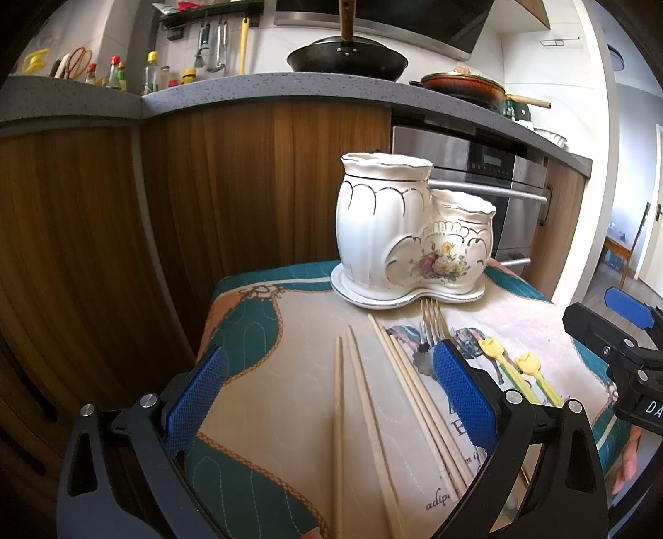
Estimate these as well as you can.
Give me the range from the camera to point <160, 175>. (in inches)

14.2

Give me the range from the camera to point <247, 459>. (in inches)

4.9

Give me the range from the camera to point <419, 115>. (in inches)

20.6

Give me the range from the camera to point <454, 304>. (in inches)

10.9

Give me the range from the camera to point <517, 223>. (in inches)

24.6

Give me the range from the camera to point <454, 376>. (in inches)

3.5

